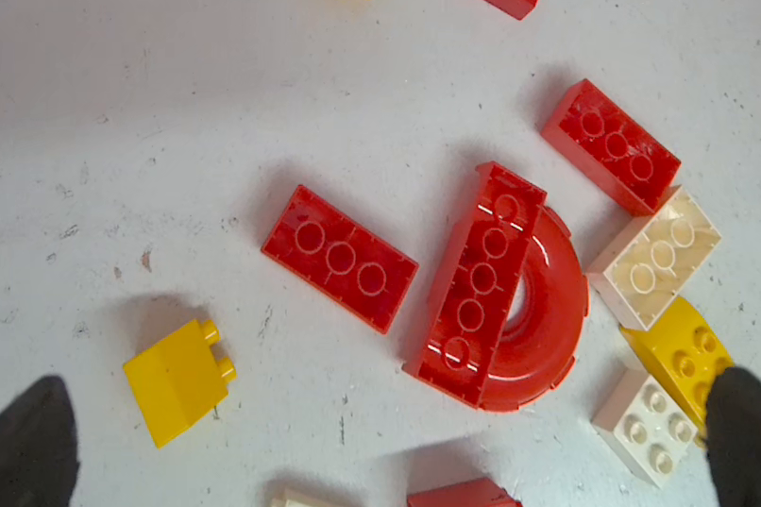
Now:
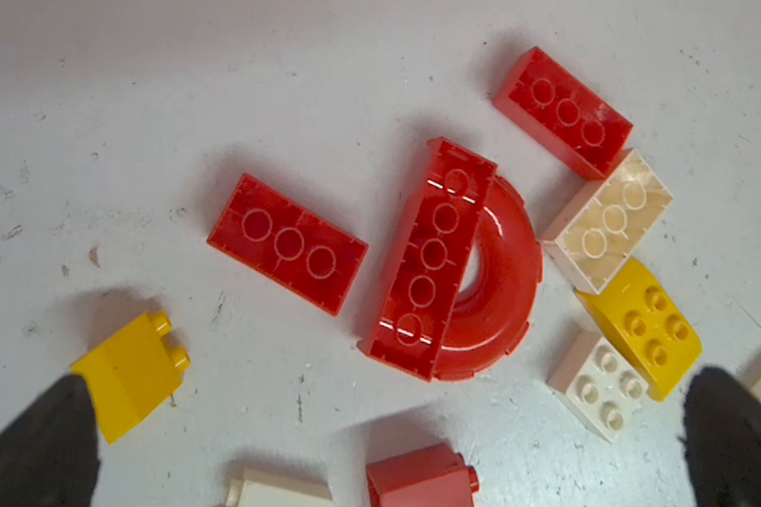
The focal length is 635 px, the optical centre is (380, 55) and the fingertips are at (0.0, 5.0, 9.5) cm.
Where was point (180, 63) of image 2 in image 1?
[239, 76]
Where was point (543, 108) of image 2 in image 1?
[592, 139]
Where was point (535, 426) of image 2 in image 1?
[579, 466]
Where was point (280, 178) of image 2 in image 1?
[332, 195]
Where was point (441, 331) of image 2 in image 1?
[488, 358]
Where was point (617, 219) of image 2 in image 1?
[666, 256]
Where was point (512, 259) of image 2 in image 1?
[559, 290]
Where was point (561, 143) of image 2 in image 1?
[609, 175]
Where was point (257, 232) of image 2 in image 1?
[309, 244]
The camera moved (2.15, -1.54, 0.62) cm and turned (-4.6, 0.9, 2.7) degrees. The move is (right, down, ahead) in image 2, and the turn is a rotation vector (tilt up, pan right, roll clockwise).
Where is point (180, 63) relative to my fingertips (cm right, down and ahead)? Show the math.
Same point in image 1: (239, 76)
Lens distortion: small
Without the rotation = (239, 76) rotated by (4.6, -0.9, -2.7) degrees = (228, 32)
Shift in x = 228 - 180 = 48 px
Pixels from centre = 228 - 380 = -152 px
Depth = (focal length × move right - pixels from centre × move ahead) / shift = (635 × 2.15 - (-152) × 0.62) / 48 = (1365.25 - (-94.24)) / 48 = 1459.49 / 48 = 30.4 cm
Right of the camera = (x - centre x) × depth / focal length = (180 - 380) × 30.4 / 635 = -9.6 cm
Down from the camera = (y - centre y) × depth / focal length = (63 - 55) × 30.4 / 635 = 0.4 cm
Offset = (right, down, depth) - fingertips = (-9.6, 0.4, 30.4) - (0.0, 5.0, 9.5) = (-9.6, -4.6, 20.9) cm
Would closing now pinch that exact spot? no
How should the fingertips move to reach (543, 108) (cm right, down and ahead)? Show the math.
Same point in image 1: (592, 139)
Lens distortion: small
Without the rotation = (592, 139) rotated by (4.6, -0.9, -2.7) degrees = (582, 78)
Shift in x = 582 - 543 = 39 px
Pixels from centre = 582 - 380 = 202 px
Depth = (focal length × move right - pixels from centre × move ahead) / shift = (635 × 2.15 - 202 × 0.62) / 39 = (1365.25 - 125.24) / 39 = 1240.01 / 39 = 31.8 cm
Right of the camera ≈ 8.1 cm
Down from the camera ≈ 2.5 cm
Offset = (right, down, depth) - fingertips = (8.1, 2.5, 31.8) - (0.0, 5.0, 9.5) = (8.1, -2.5, 22.3) cm
Would closing now pinch that exact spot? no
